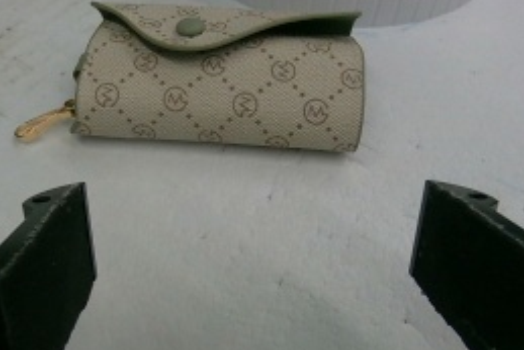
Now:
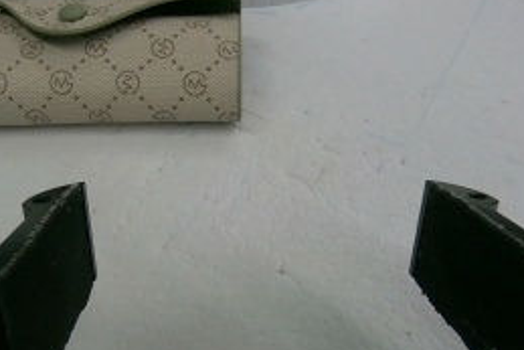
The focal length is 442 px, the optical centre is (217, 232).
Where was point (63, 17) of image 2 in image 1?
[181, 31]
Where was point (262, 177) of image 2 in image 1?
[377, 214]
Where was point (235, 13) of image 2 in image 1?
[348, 35]
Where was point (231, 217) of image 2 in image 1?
[349, 256]
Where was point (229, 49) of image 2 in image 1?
[353, 78]
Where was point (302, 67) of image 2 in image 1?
[410, 97]
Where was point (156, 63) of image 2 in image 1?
[276, 87]
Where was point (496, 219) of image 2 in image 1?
on the gripper
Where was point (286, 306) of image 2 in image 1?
out of view
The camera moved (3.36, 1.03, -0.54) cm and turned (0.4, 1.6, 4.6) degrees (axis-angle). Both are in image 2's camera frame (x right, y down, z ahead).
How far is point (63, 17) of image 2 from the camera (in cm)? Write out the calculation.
Same point in image 1: (181, 31)
Lens distortion: small
Corrected for the turn = (181, 31) rotated by (-0.4, -1.6, -4.6) degrees = (153, 38)
Parallax in x = 153 - 63 = 90 px
Pixels from centre = 153 - 217 = -64 px
Depth = (focal length * move right - pixels from centre * move ahead) / parallax = (442 * 3.36 - (-64) * (-0.54)) / 90 = (1485.12 - 34.56) / 90 = 1450.56 / 90 = 16.1 cm
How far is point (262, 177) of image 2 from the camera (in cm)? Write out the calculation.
Same point in image 1: (377, 214)
Lens distortion: small
Corrected for the turn = (377, 214) rotated by (-0.4, -1.6, -4.6) degrees = (361, 205)
Parallax in x = 361 - 262 = 99 px
Pixels from centre = 361 - 217 = 144 px
Depth = (focal length * move right - pixels from centre * move ahead) / parallax = (442 * 3.36 - 144 * (-0.54)) / 99 = (1485.12 - (-77.76)) / 99 = 1562.88 / 99 = 15.8 cm
